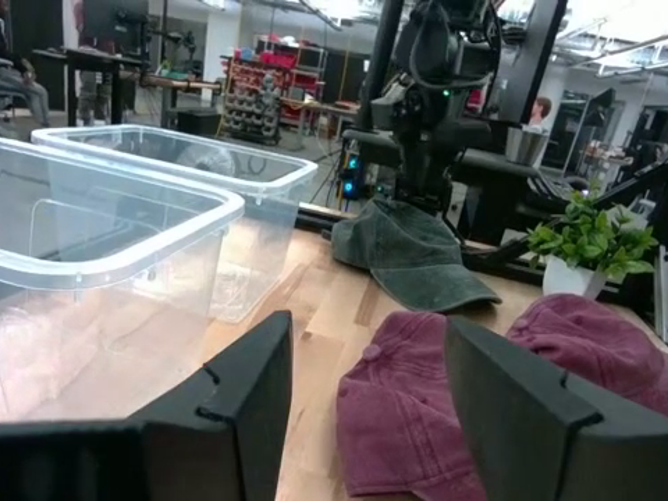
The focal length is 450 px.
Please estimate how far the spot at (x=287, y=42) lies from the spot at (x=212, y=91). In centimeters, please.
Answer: 87.7 centimeters
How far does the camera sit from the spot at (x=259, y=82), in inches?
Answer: 166.1 inches
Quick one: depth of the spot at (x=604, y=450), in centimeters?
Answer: 5.4 centimeters
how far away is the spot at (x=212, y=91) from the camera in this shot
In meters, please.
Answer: 4.208 meters
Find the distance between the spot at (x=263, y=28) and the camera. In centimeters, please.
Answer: 438.3 centimeters
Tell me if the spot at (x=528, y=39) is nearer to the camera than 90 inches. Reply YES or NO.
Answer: YES
